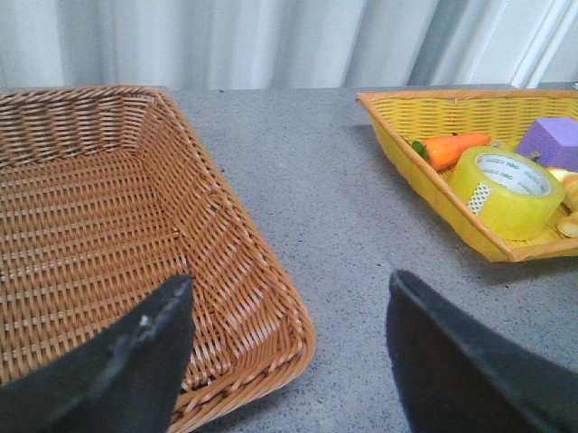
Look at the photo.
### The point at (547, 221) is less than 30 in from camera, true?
Yes

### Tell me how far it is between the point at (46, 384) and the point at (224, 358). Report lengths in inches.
Roughly 9.7 in

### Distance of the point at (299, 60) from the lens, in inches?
Roughly 27.3 in

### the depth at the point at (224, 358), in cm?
Roughly 29.5 cm

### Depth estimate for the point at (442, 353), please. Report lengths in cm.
Roughly 7.9 cm

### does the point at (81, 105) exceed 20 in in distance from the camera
No

